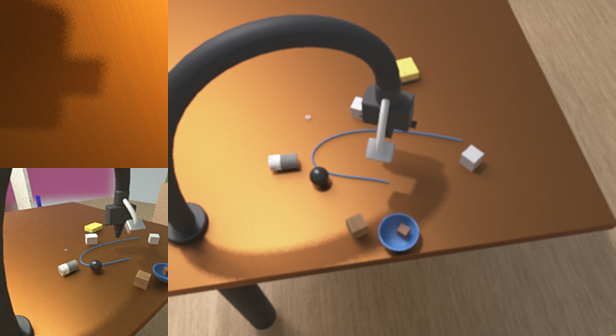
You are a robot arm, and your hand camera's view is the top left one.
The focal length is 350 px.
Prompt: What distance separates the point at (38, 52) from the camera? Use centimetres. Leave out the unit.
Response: 13.7

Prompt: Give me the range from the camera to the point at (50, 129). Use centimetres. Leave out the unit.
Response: 15.8

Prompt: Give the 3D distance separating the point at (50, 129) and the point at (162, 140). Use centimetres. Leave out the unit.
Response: 5.2

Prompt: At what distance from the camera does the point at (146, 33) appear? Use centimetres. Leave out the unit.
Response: 13.7

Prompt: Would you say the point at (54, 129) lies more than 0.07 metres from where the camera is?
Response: yes

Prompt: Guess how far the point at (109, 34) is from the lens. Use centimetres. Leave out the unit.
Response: 13.6

